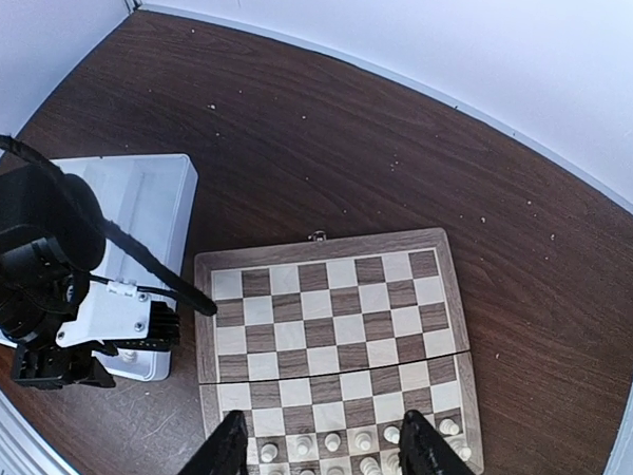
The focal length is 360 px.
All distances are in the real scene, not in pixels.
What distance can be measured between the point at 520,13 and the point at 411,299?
37.7cm

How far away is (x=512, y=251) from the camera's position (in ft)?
1.36

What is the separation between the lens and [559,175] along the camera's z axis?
459 millimetres

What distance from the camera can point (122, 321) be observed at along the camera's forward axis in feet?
0.74

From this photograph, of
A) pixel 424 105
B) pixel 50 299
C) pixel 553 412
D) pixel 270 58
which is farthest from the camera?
pixel 270 58

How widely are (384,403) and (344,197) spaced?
244mm

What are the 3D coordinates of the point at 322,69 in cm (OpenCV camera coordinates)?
(0.9, -26.3, 52.1)

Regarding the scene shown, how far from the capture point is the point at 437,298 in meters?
0.37

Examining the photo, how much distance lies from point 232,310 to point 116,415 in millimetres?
199

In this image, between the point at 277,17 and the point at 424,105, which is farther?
the point at 277,17

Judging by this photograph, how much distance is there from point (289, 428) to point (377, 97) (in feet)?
1.48

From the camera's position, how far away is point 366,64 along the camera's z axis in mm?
525

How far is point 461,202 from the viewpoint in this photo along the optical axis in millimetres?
440

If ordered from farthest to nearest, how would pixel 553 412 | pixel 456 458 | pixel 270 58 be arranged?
pixel 270 58 > pixel 553 412 > pixel 456 458

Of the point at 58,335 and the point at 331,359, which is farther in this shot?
the point at 331,359

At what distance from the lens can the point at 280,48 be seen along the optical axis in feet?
1.77

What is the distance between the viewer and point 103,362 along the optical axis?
0.34 metres

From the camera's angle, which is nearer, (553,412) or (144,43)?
(553,412)

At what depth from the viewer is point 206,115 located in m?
0.49

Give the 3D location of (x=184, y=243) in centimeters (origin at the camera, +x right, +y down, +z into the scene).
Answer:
(-15.9, 0.7, 41.1)

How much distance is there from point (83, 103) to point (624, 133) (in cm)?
86.8

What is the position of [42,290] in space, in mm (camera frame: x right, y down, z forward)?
(-189, 37, 195)

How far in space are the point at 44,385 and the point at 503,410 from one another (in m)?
0.46
